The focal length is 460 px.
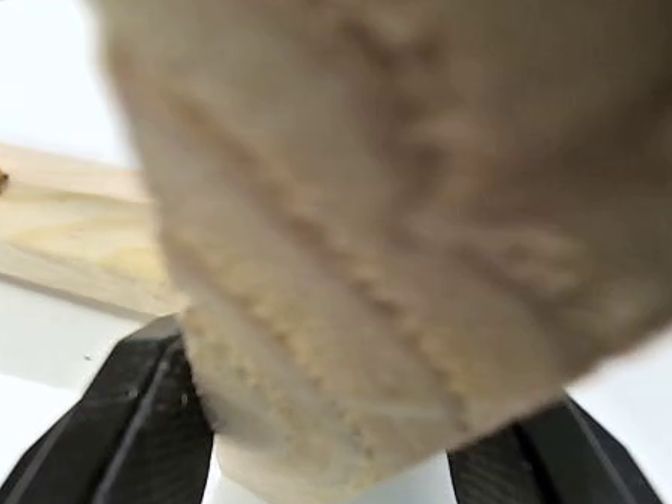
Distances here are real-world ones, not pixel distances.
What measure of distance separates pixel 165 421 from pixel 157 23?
5.1cm

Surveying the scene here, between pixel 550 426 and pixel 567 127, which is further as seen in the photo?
pixel 550 426

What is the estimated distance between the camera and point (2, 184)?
0.459 ft

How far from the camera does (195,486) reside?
0.244 ft

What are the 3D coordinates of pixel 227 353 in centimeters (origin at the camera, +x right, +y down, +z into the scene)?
(-1.5, 1.4, 6.1)

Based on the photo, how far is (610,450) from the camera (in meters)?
0.059

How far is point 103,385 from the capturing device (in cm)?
6.4

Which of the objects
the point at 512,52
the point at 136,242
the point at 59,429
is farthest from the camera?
the point at 136,242

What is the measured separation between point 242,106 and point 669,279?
0.120 feet

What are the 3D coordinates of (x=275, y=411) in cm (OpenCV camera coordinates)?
(-0.9, 2.3, 6.4)

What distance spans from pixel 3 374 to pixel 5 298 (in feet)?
0.089

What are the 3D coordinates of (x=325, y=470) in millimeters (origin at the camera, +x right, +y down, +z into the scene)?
(-2, 35, 69)

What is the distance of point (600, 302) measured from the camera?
0.124 ft

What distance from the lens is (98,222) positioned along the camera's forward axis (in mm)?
132

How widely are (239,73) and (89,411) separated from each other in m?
0.049

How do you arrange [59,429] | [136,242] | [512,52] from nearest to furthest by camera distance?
[512,52] < [59,429] < [136,242]

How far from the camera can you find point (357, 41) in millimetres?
36

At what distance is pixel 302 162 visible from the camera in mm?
40

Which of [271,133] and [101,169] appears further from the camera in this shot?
[101,169]

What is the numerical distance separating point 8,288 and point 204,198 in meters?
0.130

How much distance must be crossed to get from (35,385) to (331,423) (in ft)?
0.337

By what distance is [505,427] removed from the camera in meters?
0.064

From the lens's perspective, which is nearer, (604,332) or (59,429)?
(604,332)
